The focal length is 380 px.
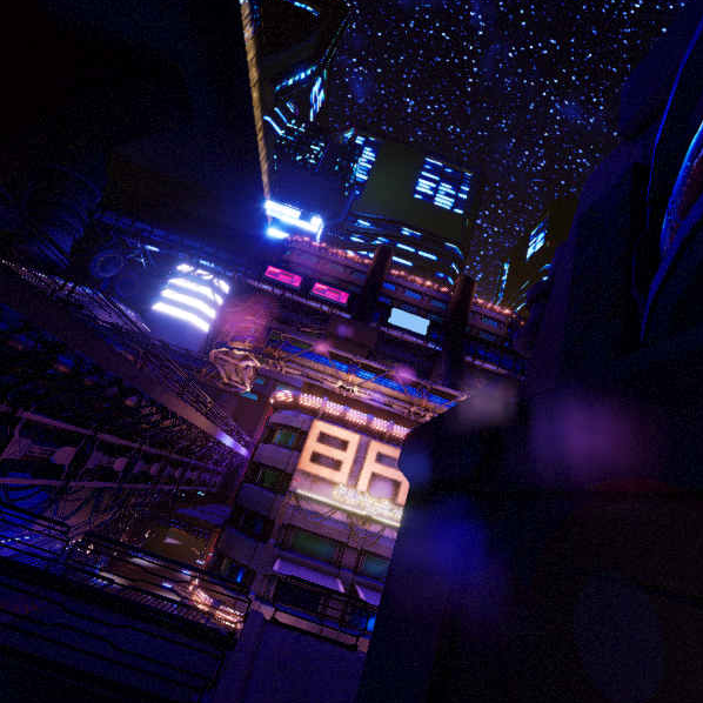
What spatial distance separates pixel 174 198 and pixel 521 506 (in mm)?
92019

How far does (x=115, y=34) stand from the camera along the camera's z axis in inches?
2239

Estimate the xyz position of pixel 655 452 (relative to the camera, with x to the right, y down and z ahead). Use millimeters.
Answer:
(1913, 635, 2323)

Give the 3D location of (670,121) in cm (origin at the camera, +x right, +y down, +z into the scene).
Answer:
(311, -223, 367)

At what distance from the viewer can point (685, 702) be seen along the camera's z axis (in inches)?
71.5

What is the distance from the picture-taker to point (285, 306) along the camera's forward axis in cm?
6501

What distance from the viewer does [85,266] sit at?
2647 inches

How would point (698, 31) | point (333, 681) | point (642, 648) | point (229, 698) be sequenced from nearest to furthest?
point (642, 648)
point (698, 31)
point (229, 698)
point (333, 681)

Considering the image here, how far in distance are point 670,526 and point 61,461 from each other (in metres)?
19.2

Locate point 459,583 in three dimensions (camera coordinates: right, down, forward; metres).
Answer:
(1.27, 2.75, 4.36)

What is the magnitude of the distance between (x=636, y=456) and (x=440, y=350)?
59070 mm

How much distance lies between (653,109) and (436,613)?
9962 millimetres

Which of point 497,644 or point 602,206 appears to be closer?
point 497,644

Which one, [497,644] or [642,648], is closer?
[642,648]

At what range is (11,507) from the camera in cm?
1038

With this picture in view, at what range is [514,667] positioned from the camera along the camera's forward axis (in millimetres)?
3071

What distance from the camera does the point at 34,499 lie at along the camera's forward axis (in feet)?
67.1

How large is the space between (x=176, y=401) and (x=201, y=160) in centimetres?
7063

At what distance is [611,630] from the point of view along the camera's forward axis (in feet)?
7.68

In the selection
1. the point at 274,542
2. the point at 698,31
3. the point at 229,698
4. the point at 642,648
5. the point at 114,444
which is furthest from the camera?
the point at 274,542

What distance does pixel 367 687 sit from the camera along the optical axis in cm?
587

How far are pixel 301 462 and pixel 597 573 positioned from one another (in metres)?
22.8

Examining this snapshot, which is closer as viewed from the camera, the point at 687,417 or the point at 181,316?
the point at 687,417
